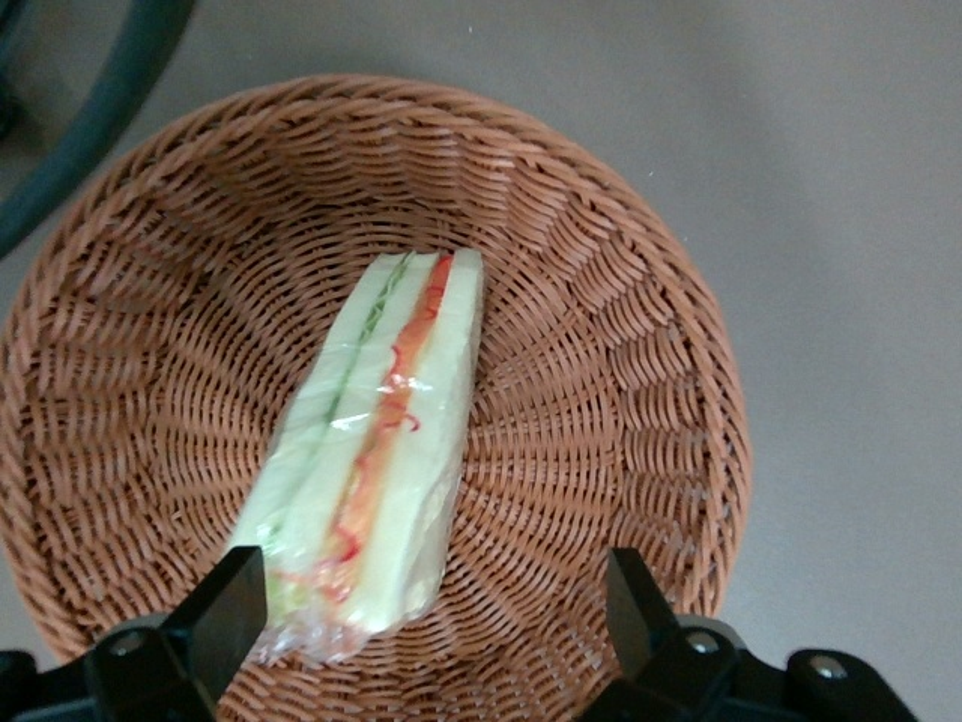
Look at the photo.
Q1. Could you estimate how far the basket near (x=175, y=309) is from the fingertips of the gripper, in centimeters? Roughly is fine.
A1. 18 cm.

